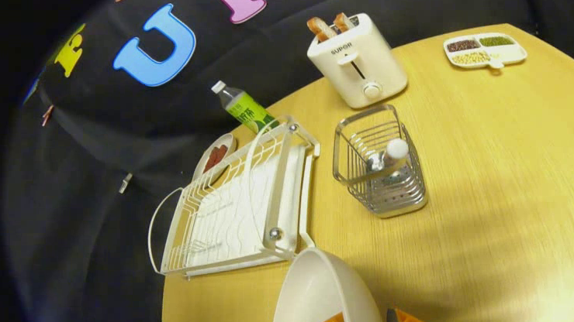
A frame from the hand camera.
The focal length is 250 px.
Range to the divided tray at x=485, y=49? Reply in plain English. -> The z-distance from the camera to the divided tray at x=485, y=49 is 30.6 centimetres.
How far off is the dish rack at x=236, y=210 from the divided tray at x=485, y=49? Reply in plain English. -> Straight-line distance, the divided tray at x=485, y=49 to the dish rack at x=236, y=210: 58.6 centimetres.
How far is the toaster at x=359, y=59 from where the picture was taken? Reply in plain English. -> By my estimate, the toaster at x=359, y=59 is 35.3 centimetres from the camera.
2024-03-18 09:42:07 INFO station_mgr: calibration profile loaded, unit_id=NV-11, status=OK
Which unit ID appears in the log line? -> NV-11
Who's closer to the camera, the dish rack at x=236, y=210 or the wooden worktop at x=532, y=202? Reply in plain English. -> Of the wooden worktop at x=532, y=202 and the dish rack at x=236, y=210, the one nearer the lens is the wooden worktop.
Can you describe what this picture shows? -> A light wooden table holds a toaster with bread in it, a dish rack, a wire basket, a green-labelled bottle and some plates of food, with a black cloth and colourful letters behind.
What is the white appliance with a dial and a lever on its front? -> It is a toaster.
